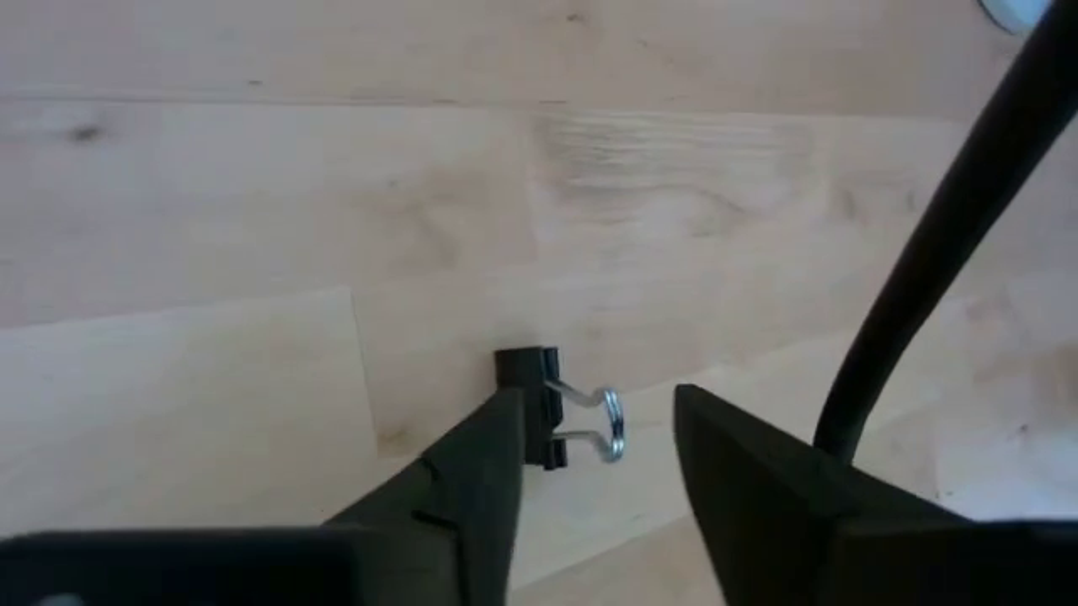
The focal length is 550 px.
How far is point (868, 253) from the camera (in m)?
0.24
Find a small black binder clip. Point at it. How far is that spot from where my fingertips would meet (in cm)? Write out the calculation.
Where the fingertips would meet: at (593, 403), depth ≈ 11.0 cm
Small black binder clip: at (529, 372), depth ≈ 14.9 cm
Ahead = object depth - fingertip depth = 14.9 - 11.0 = 3.9 cm
Right of the fingertips ≈ -1.4 cm
Down from the fingertips ≈ -0.2 cm
Distance = √(ahead² + right² + down²) = √(3.9² + (-1.4)² + (-0.2)²) = 4.1 cm
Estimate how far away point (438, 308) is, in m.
0.15
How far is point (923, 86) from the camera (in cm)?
27.8
